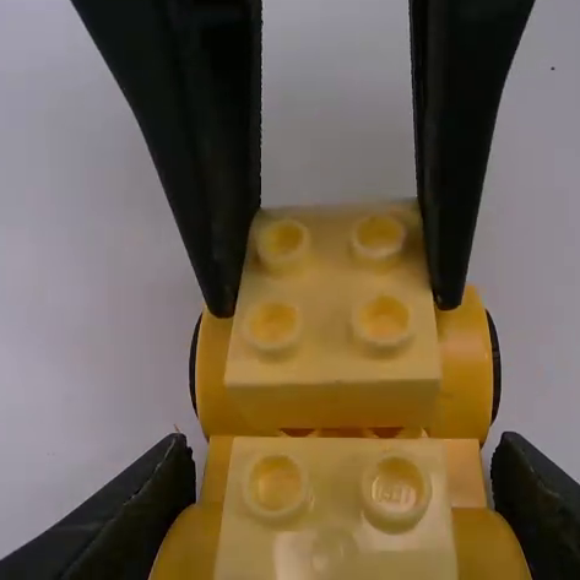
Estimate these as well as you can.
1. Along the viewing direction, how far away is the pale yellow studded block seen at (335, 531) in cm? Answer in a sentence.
From the look of it, the pale yellow studded block seen at (335, 531) is 6.2 cm from the camera.
